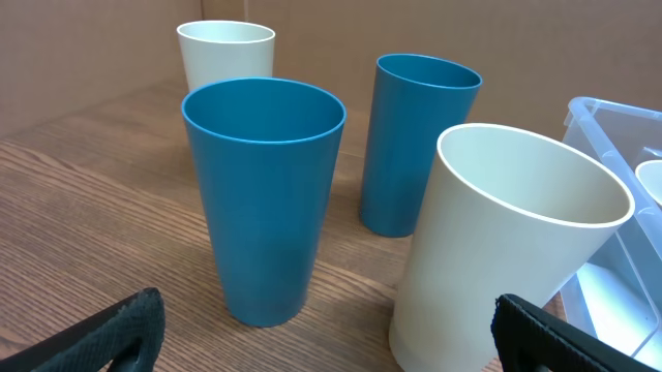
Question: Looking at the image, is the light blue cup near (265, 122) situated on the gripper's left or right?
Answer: left

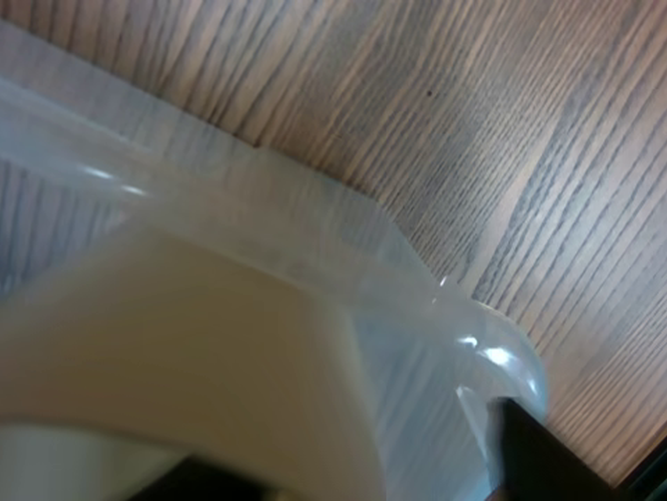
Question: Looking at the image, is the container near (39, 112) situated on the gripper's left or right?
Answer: left

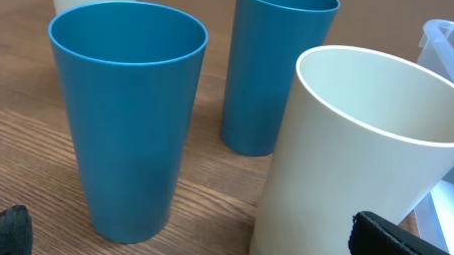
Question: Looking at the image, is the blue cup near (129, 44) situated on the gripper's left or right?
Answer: left

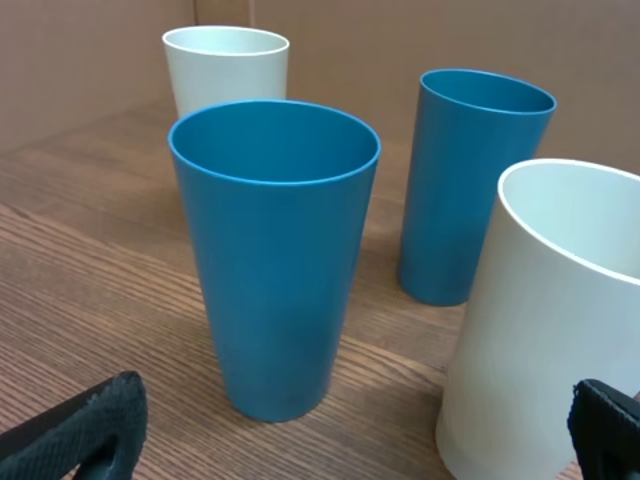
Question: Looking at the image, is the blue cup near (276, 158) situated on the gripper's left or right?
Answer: left

